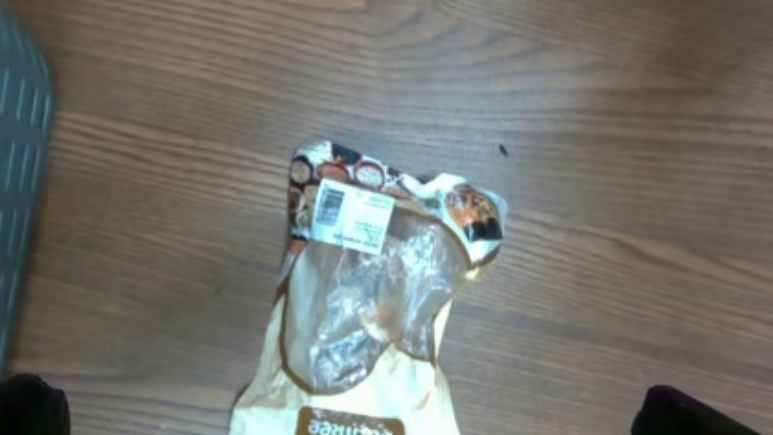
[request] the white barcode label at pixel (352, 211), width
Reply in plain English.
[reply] Looks like 4.7 centimeters.
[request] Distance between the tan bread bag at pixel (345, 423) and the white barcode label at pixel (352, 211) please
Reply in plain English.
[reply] About 13.2 centimeters, straight-line.
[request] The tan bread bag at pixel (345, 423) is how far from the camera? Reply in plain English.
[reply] It's roughly 37.4 centimeters from the lens.
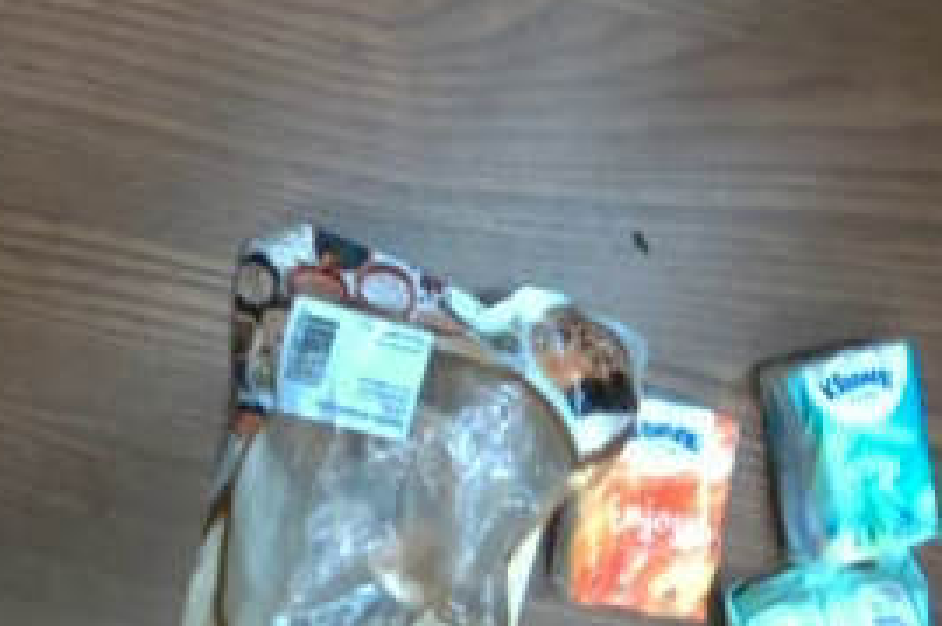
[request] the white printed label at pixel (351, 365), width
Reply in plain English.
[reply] Looks like 4.7 centimeters.
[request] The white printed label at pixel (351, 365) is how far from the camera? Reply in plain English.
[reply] It's roughly 37.7 centimeters from the lens.
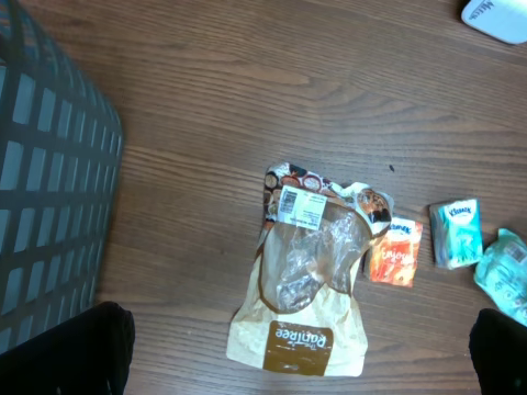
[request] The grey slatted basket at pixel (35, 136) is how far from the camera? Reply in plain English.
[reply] It's roughly 20.8 centimeters from the lens.
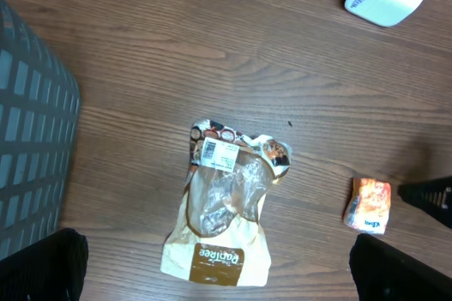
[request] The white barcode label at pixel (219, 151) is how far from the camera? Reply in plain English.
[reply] It's roughly 37.9 centimeters from the lens.
